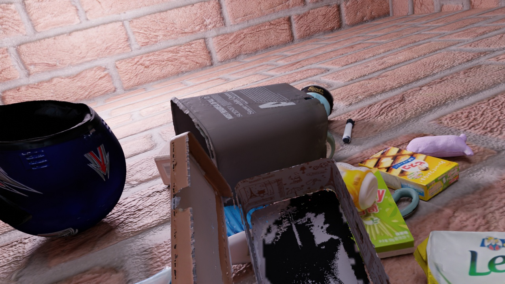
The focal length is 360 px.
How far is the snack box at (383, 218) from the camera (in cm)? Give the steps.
Edges: (360, 166), (400, 255)
Actual span ≈ 14.2 cm
Apparent span = √((400 − 360)² + (255 − 166)²) = 98 px
Depth = focal length × actual span / apparent span = 360 × 14.2 / 98 = 52.2 cm
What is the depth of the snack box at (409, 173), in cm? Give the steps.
Edges: (361, 161), (451, 184)
Actual span ≈ 16.1 cm
Apparent span = √((451 − 361)² + (184 − 161)²) = 93 px
Depth = focal length × actual span / apparent span = 360 × 16.1 / 93 = 62.3 cm
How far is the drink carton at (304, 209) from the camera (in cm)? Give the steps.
Edges: (280, 219), (338, 204)
Actual span ≈ 9.0 cm
Apparent span = √((338 − 280)² + (219 − 204)²) = 60 px
Depth = focal length × actual span / apparent span = 360 × 9.0 / 60 = 54.0 cm
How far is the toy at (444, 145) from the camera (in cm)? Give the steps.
Edges: (406, 149), (468, 146)
Actual span ≈ 11.8 cm
Apparent span = √((468 − 406)² + (149 − 146)²) = 62 px
Depth = focal length × actual span / apparent span = 360 × 11.8 / 62 = 68.5 cm
